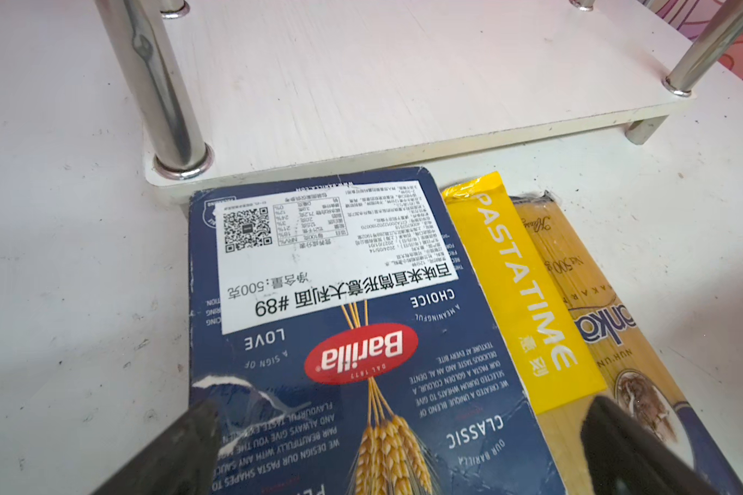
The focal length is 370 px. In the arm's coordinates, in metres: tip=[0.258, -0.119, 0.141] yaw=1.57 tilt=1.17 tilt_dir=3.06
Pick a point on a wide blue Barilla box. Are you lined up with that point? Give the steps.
Wide blue Barilla box: at (383, 374)
Where the gripper would land if lowered vertically: (367, 459)
Gap right in the picture ≈ 0.005 m
Gap up in the picture ≈ 0.029 m
Picture right, in the arm's axes = (cos(yaw), sin(yaw)) = (cos(1.57), sin(1.57)) = (0.001, 1.000)
Picture up, in the arm's axes = (-sin(yaw), cos(yaw)) = (-1.000, 0.001)
Move = gap right × picture right + gap up × picture up = 0.005 × (0.001, 1.000) + 0.029 × (-1.000, 0.001) = (-0.029, 0.005) m
New position = tip + move = (0.258, -0.119) + (-0.029, 0.005) = (0.229, -0.114) m
Length of the move = √((-0.029)² + 0.005²) = 0.029 m
Lined up (within 0.02 m)? 0.029 ≥ 0.02, so no
